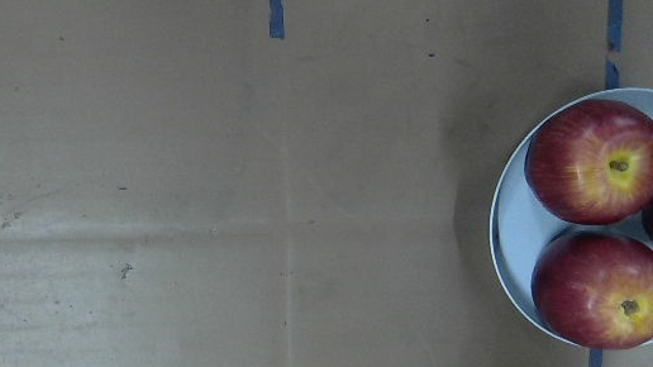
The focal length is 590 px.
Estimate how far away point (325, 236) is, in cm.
42.6
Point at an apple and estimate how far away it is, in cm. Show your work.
Pixel: (590, 156)
Edges: (589, 99), (589, 224)
Size in pixels = 224 − 99 = 125 px
Actual size ≈ 7.7 cm
Depth = focal length × actual size / size in pixels = 590 × 7.7 / 125 = 36.3 cm
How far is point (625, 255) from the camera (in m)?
0.365
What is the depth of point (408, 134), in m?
0.414
